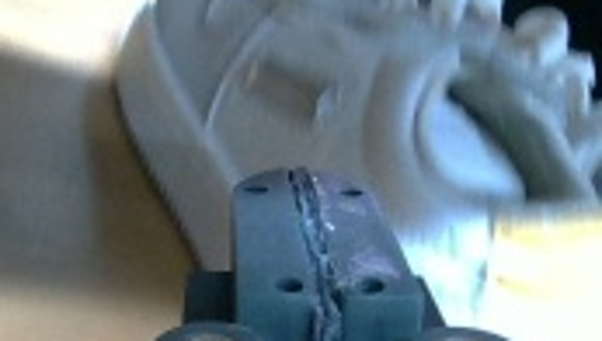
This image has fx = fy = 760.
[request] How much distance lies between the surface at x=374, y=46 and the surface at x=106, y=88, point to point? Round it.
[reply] 0.07 m
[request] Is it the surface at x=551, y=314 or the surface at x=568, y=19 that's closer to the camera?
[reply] the surface at x=551, y=314
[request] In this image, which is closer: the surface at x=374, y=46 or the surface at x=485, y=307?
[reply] the surface at x=485, y=307
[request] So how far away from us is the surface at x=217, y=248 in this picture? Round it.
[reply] 0.16 m
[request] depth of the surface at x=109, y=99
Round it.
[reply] 0.19 m
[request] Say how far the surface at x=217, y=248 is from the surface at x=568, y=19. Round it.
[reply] 1.47 m
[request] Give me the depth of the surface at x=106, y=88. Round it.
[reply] 0.19 m
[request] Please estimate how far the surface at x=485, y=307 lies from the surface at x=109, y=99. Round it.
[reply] 0.11 m
